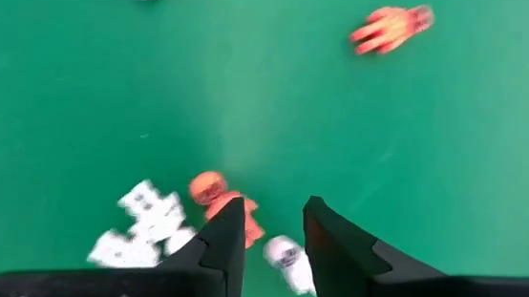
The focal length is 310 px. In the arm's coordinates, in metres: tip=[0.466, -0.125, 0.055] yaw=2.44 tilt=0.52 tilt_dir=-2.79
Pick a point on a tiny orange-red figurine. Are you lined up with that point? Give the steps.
Tiny orange-red figurine: at (214, 193)
Spot straight below the gripper: (251, 204)
Gap right in the image ~ -0.017 m
Gap up in the image ~ 0.005 m
Image right, in the arm's axes = (cos(yaw), sin(yaw)) = (cos(2.44), sin(2.44)) = (-0.764, 0.645)
Image up, in the arm's axes = (-sin(yaw), cos(yaw)) = (-0.645, -0.764)
Move = gap right * image right + gap up * image up = -0.017 * (-0.764, 0.645) + 0.005 * (-0.645, -0.764) = (0.010, -0.015) m
Target = tip + move = (0.466, -0.125) + (0.010, -0.015) = (0.476, -0.140) m
Distance to move = sqrt(0.010**2 + (-0.015)**2) = 0.018 m
Lined up (within 0.02 m)? 0.018 < 0.02, so yes
